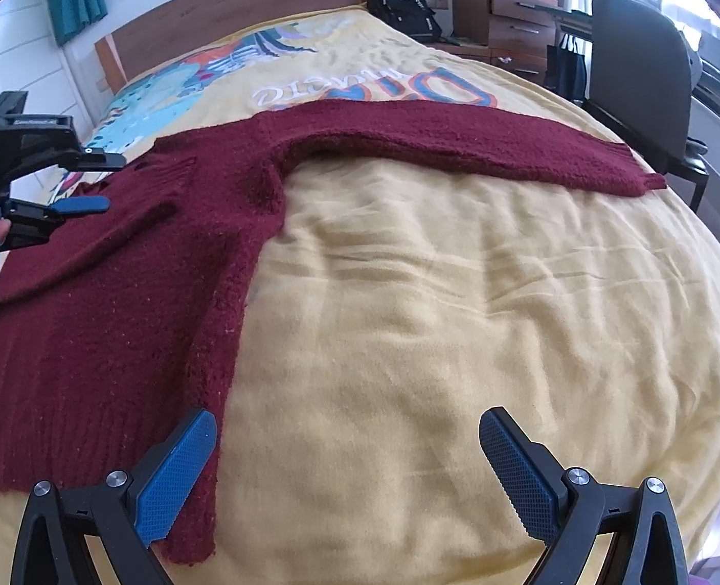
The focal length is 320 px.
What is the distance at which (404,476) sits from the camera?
12.7 centimetres

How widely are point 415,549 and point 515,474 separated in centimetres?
7.2

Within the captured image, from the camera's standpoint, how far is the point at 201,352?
0.453ft

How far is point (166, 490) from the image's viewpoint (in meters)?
0.06

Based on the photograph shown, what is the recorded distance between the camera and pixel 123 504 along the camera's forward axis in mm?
47

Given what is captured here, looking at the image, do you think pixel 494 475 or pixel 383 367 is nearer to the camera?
pixel 494 475

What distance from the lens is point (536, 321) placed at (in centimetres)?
16.8

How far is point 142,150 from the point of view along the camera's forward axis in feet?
1.41

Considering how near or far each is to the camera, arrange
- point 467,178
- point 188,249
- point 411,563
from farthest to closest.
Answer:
point 467,178 > point 188,249 > point 411,563

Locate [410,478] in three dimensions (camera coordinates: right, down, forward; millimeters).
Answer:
(24, 85, 126)

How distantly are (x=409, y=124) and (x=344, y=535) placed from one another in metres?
0.34

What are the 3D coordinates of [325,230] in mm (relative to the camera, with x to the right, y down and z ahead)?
(-24, -43, 219)

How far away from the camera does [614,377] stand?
139 millimetres

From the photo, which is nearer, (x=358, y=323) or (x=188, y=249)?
(x=358, y=323)

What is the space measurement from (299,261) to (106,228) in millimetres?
256

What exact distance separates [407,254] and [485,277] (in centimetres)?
5.2

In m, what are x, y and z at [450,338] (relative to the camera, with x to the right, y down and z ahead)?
(0.049, 0.024, 0.166)

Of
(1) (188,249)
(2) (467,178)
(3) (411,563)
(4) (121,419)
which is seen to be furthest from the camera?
(2) (467,178)

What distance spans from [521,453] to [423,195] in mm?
201

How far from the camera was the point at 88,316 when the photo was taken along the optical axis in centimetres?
19.3

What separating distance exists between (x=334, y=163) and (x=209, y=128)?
0.23 m

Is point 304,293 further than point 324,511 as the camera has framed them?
Yes

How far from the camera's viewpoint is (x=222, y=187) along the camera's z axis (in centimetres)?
25.8
